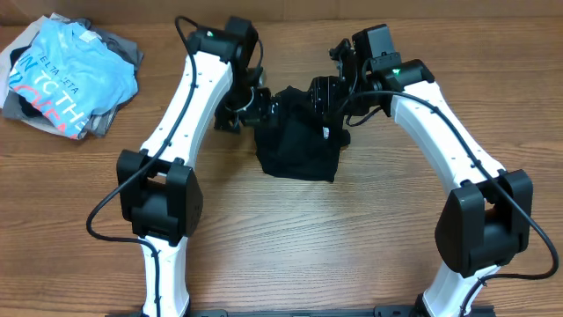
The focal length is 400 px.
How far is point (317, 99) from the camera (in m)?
0.748
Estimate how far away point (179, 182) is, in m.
0.481
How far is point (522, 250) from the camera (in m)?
0.493
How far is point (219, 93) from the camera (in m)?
0.580
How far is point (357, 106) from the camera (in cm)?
73.0
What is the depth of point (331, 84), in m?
0.736
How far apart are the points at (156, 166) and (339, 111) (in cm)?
36.9
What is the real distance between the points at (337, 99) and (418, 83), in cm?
19.2
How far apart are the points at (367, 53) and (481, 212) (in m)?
0.325
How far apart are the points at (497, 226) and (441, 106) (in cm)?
17.1
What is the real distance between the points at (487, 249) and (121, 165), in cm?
45.3
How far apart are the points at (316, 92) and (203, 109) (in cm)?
27.6
